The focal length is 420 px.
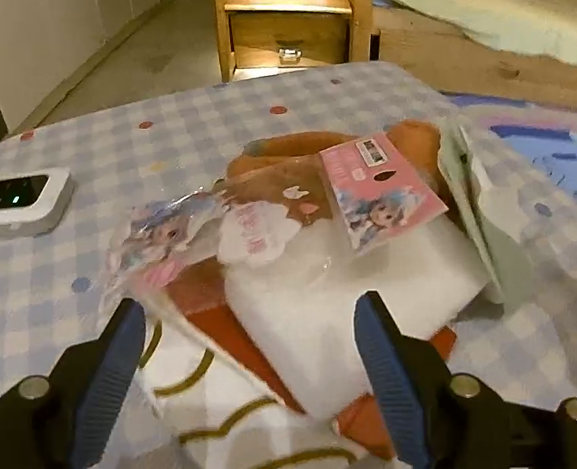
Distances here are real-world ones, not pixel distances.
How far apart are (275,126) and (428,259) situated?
0.20 m

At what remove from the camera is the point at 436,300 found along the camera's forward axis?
0.532ft

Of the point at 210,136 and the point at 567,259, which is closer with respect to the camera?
the point at 567,259

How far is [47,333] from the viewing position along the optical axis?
7.29 inches

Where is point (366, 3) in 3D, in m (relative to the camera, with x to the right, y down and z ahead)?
(0.250, -0.691, 1.110)

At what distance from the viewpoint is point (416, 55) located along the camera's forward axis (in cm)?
120.5

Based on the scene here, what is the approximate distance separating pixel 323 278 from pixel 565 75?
5.015ft

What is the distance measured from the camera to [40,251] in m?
0.23

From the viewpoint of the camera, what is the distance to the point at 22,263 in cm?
21.9

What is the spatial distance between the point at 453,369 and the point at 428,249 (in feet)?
0.19

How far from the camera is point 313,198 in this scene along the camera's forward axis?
0.554 ft

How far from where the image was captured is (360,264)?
6.27 inches

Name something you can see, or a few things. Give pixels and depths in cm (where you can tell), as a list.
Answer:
- clear doll wrapper [156,249]
- pink doll card [383,194]: 15.2 cm
- green light [10,201]: 23.6 cm
- white folded cloth [319,310]: 14.9 cm

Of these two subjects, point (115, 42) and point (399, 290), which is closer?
point (399, 290)

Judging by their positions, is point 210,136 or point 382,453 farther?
point 210,136

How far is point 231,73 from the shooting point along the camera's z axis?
4.453 ft

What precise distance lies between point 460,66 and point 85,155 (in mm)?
1264

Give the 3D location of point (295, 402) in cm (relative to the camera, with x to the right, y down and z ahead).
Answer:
(0.4, 6.6, 15.5)
